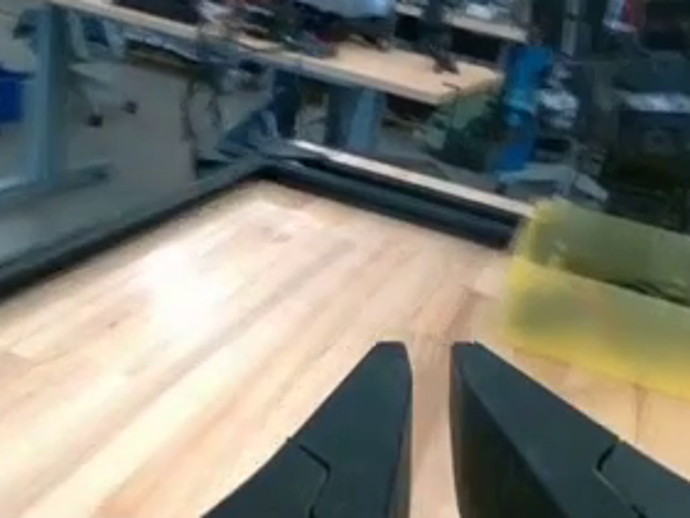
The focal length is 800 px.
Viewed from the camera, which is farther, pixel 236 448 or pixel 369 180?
pixel 369 180

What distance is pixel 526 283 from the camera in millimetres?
557

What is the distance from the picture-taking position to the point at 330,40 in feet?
8.105

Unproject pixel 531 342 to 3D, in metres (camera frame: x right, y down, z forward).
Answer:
(0.135, 0.060, 0.570)

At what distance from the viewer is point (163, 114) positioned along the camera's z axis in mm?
4267

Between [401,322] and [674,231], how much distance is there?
0.947ft

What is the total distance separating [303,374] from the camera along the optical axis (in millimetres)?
492

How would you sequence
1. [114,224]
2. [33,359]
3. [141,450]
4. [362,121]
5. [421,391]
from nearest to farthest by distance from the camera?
[141,450] → [33,359] → [421,391] → [114,224] → [362,121]

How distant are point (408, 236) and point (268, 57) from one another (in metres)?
1.519

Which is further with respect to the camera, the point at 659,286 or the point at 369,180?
the point at 369,180

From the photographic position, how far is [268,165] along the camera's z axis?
2.753 feet

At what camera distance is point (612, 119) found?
53.0 cm

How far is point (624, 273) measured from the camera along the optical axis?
0.713m

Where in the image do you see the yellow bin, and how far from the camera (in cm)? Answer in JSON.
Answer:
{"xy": [688, 322], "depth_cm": 52.5}

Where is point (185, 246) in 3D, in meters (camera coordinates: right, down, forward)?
(-0.127, -0.010, 0.637)

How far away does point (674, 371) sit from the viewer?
0.541 meters

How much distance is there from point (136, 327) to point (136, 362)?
0.042 metres

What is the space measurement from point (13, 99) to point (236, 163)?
2.998 m
